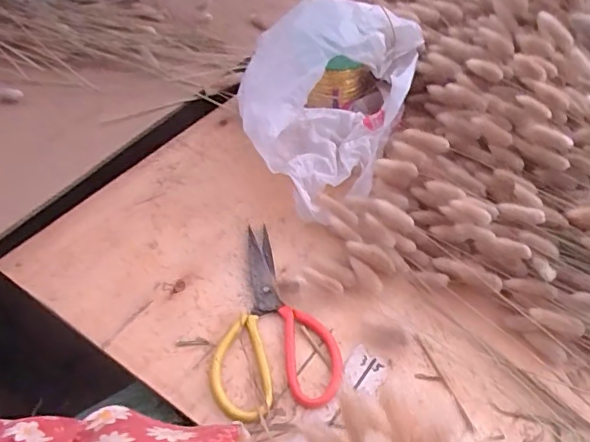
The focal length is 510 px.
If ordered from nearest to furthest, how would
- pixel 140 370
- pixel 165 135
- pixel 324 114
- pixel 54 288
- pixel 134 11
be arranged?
pixel 140 370 → pixel 54 288 → pixel 324 114 → pixel 165 135 → pixel 134 11

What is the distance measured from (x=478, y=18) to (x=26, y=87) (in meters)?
0.568

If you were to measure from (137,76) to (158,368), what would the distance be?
38.3 cm

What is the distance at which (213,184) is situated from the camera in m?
0.596

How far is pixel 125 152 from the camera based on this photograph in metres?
0.611

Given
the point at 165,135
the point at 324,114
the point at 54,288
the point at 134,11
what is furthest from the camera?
the point at 134,11

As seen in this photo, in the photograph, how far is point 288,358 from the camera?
1.505ft

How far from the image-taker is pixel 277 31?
58.1 centimetres

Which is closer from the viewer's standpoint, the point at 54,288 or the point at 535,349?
the point at 535,349

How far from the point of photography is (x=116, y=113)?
2.034ft

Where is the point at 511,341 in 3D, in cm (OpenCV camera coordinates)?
(20.9, 11.6, 46.7)

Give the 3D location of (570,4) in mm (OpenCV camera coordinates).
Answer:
(360, -284, 637)

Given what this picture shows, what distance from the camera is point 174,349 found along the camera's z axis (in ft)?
1.530

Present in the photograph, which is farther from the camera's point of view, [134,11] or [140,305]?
[134,11]

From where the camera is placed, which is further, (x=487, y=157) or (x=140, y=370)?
(x=487, y=157)

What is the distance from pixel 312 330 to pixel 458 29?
1.496 ft

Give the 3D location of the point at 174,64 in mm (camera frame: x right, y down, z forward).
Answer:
(-152, -201, 684)

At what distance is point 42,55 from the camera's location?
684 mm

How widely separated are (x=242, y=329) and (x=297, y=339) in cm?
5.1

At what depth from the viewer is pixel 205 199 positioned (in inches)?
22.79

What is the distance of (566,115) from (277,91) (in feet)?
1.014

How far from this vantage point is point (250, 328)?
474 millimetres

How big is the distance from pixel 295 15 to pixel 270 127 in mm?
162
